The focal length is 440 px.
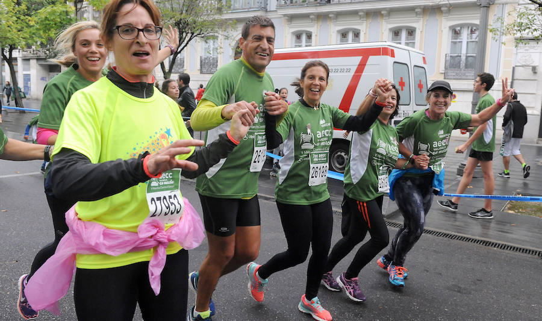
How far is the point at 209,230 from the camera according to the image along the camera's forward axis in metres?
3.00

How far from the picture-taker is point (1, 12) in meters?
17.0

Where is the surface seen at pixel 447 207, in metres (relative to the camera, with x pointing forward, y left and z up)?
(6.90, -2.74, -0.73)

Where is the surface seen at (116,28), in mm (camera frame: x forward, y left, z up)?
(1757, 611, 521)

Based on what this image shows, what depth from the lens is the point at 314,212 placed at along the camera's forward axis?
3250 millimetres

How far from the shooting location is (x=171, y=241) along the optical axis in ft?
6.18

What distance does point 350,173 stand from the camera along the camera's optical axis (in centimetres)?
369

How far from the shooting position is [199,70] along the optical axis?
29516mm

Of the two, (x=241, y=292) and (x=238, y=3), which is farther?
(x=238, y=3)

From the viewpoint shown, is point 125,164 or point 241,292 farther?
point 241,292

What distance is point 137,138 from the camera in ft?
5.70

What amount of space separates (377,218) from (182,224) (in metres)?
2.03

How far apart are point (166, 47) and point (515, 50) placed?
802 inches

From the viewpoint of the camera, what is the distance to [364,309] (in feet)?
11.5

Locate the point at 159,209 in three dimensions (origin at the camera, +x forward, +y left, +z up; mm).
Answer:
(1773, 446, -197)

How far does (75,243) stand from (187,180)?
23.3ft

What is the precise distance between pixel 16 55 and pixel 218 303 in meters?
45.6

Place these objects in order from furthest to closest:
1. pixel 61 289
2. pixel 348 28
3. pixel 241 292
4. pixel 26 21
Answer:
pixel 348 28 > pixel 26 21 > pixel 241 292 > pixel 61 289

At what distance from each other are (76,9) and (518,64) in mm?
18325

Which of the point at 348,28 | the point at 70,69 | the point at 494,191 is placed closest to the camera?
the point at 70,69

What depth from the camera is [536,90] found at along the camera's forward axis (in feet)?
61.8

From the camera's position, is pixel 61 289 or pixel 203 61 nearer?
pixel 61 289

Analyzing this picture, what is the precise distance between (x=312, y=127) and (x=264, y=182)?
5.59 m
